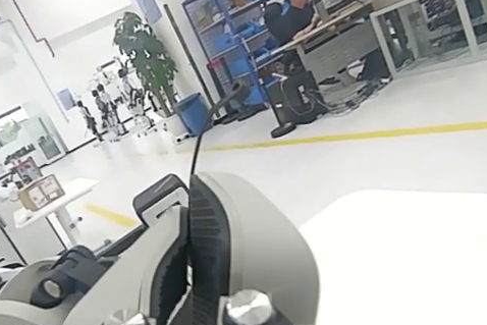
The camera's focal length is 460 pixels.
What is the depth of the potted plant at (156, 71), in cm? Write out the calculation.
True size ≈ 124.1 cm
Edges: (120, 16), (176, 102)
Size in pixels = sqrt((176 - 120)^2 + (102 - 16)^2) = 103 px
Distance from the camera = focal length * true size / size in pixels = 460 * 124.1 / 103 = 554.2 cm
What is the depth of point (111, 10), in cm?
636.6
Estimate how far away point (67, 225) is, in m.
2.936
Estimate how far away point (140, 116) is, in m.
6.037
